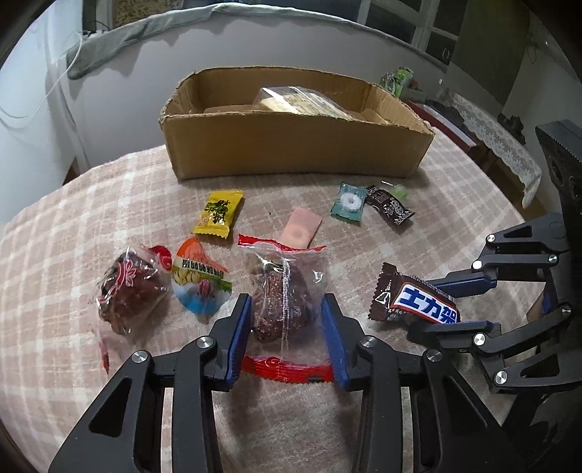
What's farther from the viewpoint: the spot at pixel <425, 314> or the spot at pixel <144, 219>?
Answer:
the spot at pixel <144, 219>
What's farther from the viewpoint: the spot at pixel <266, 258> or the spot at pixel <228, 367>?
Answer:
the spot at pixel <266, 258>
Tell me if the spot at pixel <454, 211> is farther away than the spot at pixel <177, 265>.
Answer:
yes
